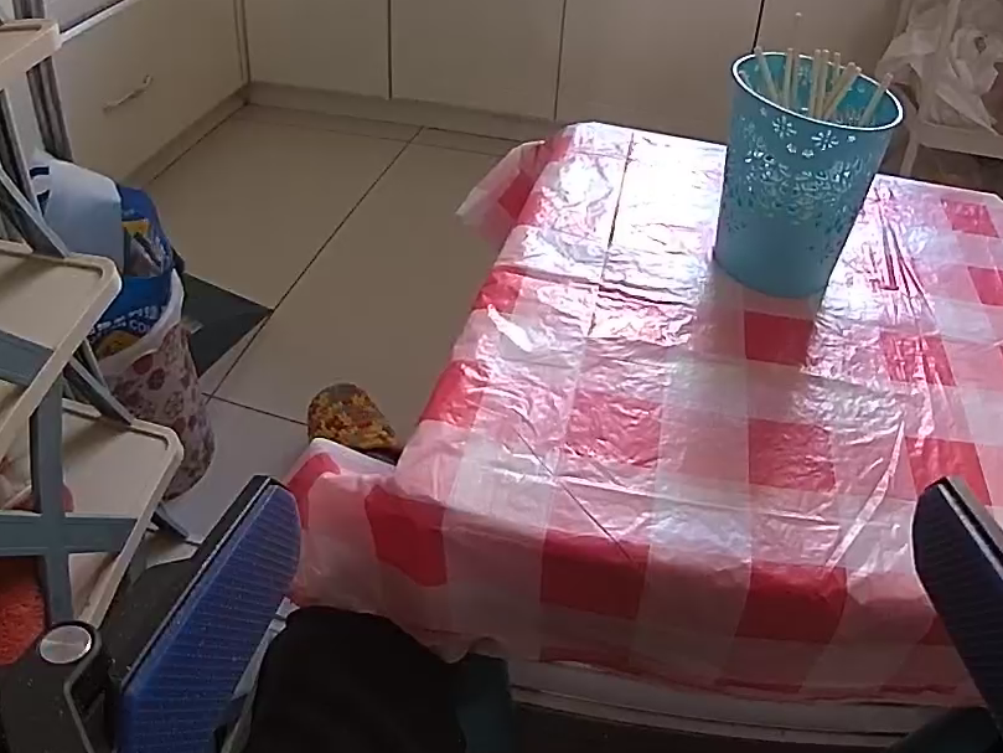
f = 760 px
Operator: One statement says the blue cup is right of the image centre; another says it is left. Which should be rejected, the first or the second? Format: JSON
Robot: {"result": "the second"}
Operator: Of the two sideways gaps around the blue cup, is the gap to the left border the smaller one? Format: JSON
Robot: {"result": "no"}
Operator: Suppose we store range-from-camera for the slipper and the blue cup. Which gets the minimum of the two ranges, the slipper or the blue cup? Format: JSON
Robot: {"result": "the blue cup"}
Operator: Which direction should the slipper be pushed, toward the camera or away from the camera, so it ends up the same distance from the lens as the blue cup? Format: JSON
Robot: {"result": "toward the camera"}
